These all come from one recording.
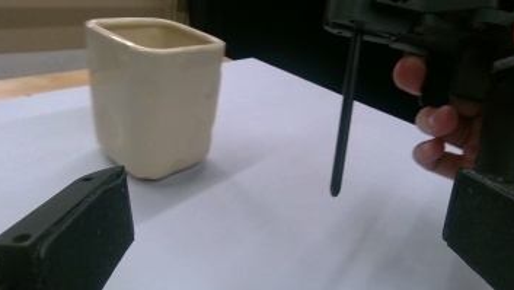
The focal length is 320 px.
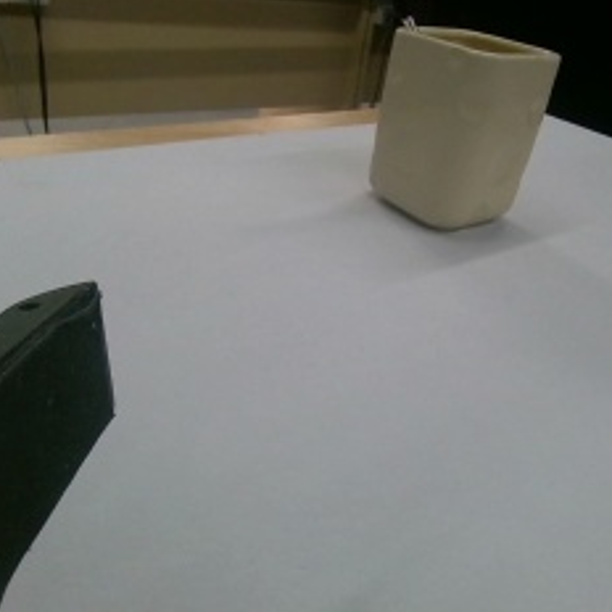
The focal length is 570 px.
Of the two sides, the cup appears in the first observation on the left.
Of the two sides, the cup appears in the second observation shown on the right.
